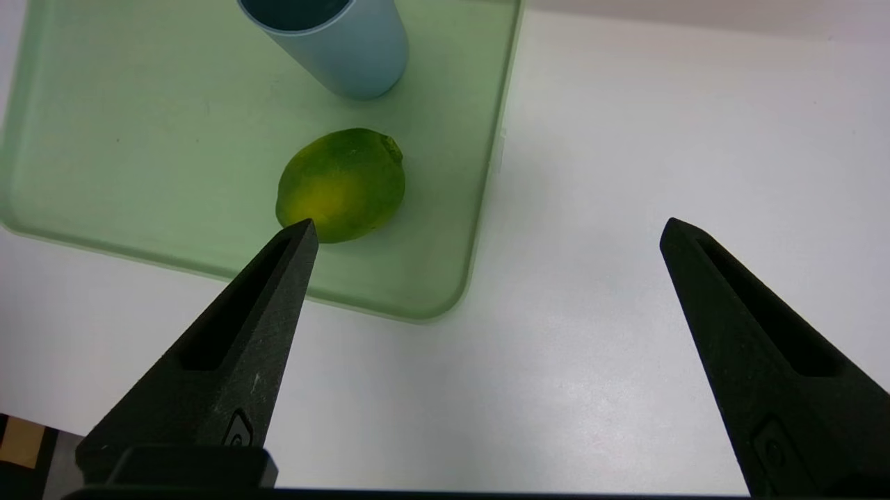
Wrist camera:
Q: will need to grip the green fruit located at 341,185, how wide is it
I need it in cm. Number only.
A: 7.5
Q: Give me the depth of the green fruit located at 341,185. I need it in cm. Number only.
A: 25.9
